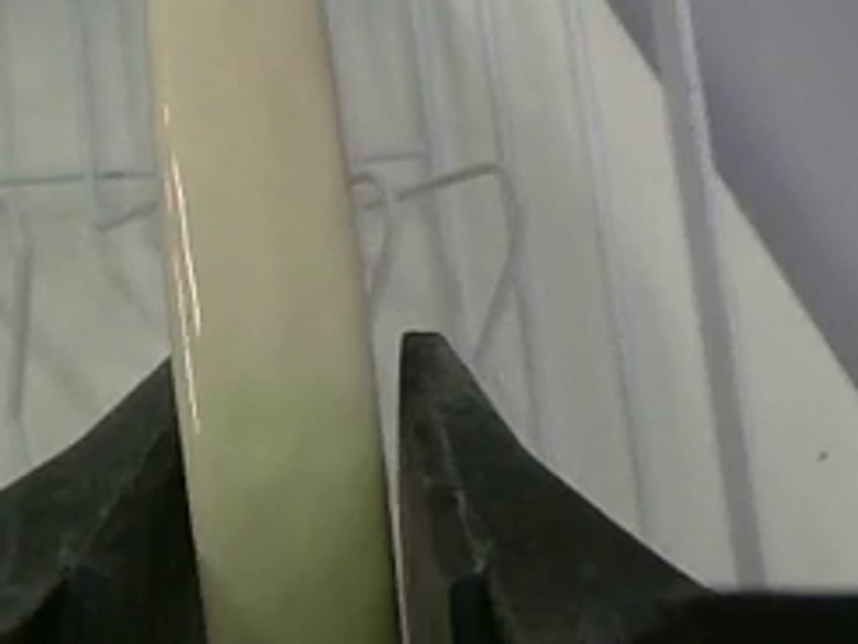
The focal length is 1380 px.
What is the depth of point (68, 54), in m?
0.33
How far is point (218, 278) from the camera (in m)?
0.10
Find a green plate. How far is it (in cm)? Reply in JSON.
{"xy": [253, 57], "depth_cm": 11.0}
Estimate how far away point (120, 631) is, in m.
0.09
